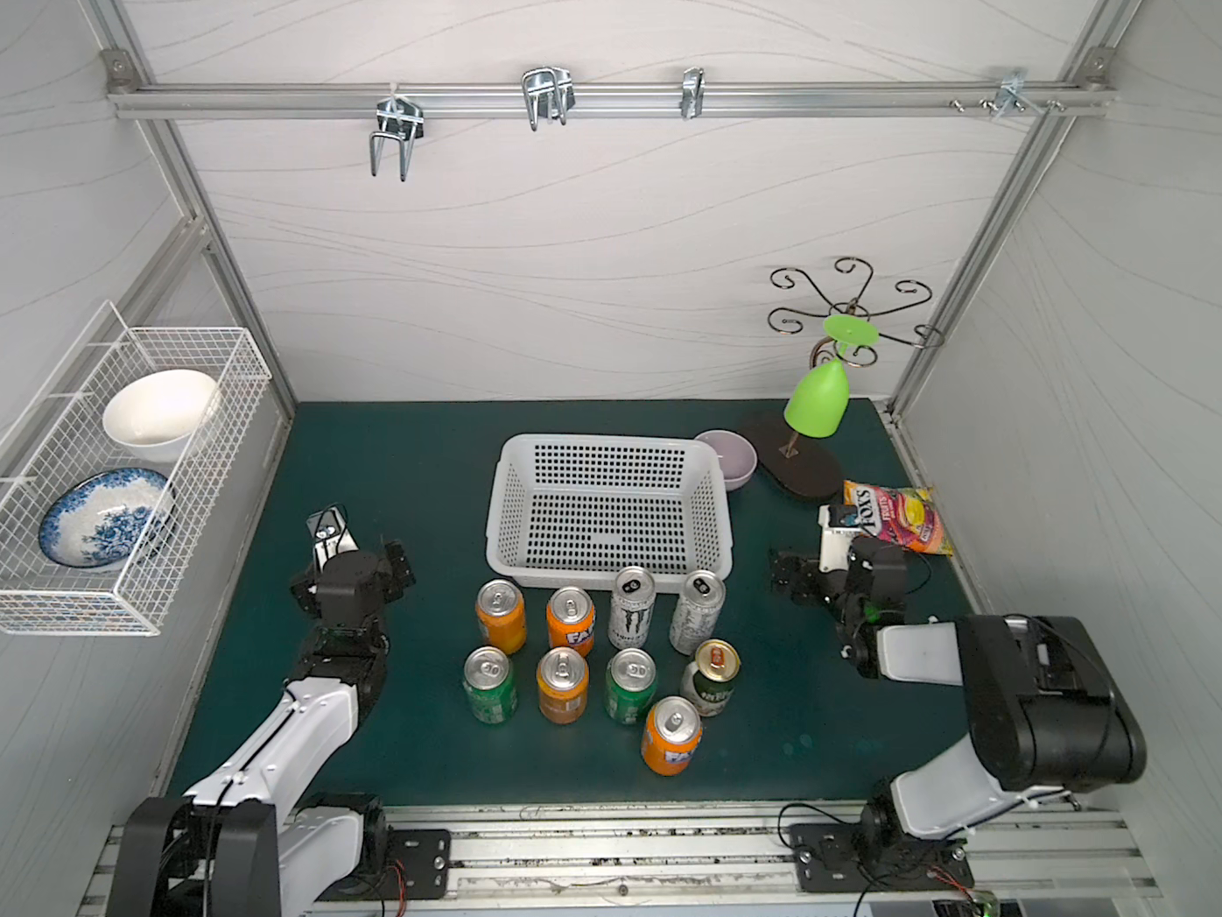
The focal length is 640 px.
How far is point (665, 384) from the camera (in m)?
1.249
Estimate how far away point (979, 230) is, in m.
1.005
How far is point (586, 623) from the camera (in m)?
0.839
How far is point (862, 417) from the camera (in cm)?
124.9
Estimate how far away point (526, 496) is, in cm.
109.0
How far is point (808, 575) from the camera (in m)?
0.882
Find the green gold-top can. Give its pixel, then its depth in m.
(706, 680), 0.788 m
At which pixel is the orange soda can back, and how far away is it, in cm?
(564, 672), 78.8 cm
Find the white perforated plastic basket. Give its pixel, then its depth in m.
(557, 497), 1.102 m
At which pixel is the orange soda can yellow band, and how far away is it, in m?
(502, 612), 0.845 m
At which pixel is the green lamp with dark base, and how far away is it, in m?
(808, 465), 1.140 m
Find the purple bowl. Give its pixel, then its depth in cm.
(738, 454), 112.1 cm
